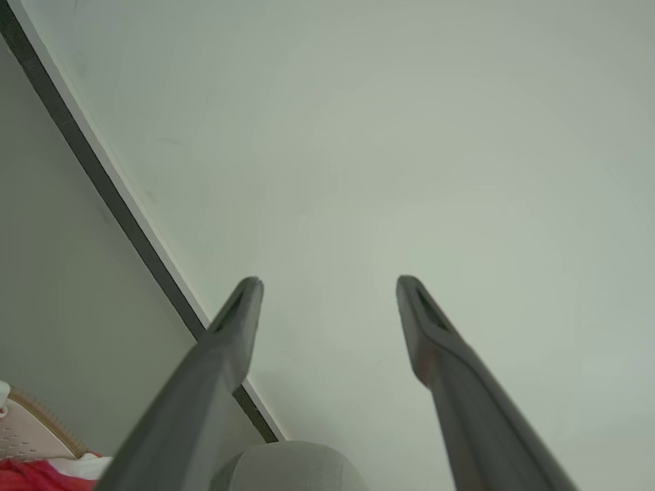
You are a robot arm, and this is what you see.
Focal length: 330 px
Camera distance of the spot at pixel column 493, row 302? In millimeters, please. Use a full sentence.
The spot at pixel column 493, row 302 is at a depth of 735mm.
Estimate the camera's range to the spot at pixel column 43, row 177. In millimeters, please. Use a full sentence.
The depth of the spot at pixel column 43, row 177 is 559mm.
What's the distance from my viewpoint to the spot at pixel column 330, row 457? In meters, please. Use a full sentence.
The range from the camera to the spot at pixel column 330, row 457 is 0.654m.
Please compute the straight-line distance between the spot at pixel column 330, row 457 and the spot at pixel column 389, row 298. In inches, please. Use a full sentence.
The estimated distance from the spot at pixel column 389, row 298 to the spot at pixel column 330, row 457 is 13.9in.
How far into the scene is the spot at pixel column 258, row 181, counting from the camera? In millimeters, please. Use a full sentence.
The spot at pixel column 258, row 181 has a depth from the camera of 647mm.
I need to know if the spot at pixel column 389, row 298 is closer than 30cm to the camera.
No
